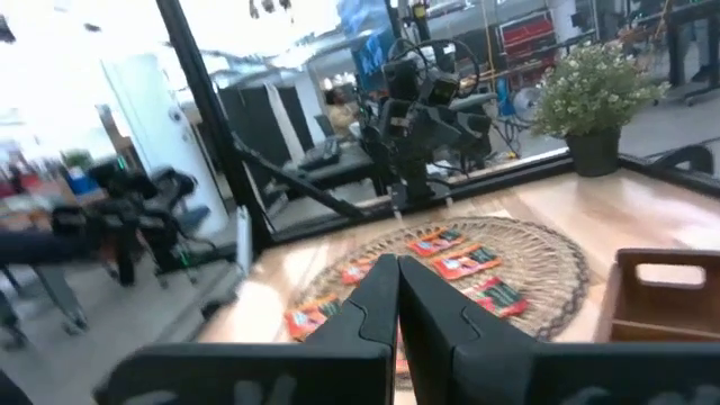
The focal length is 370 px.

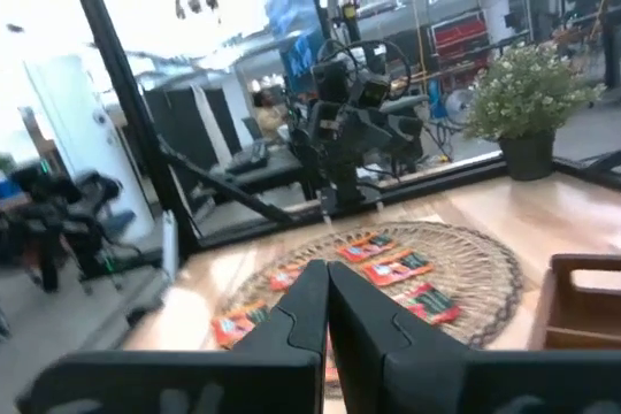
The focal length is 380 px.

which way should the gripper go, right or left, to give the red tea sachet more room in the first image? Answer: left
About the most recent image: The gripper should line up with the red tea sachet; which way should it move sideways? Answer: right
